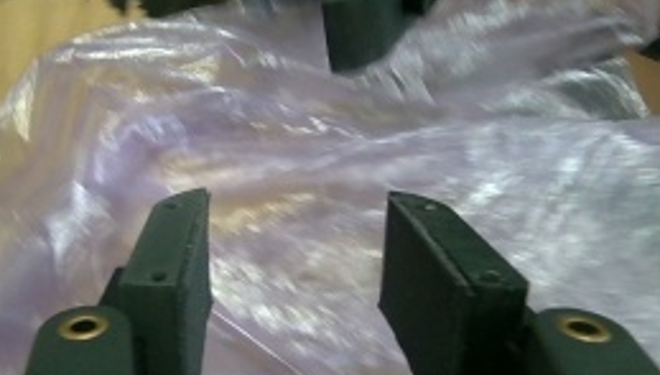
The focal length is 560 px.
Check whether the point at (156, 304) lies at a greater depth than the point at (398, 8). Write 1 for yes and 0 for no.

0

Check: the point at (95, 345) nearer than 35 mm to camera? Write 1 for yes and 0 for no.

0

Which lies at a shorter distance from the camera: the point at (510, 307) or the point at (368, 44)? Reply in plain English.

The point at (510, 307) is nearer the lens.

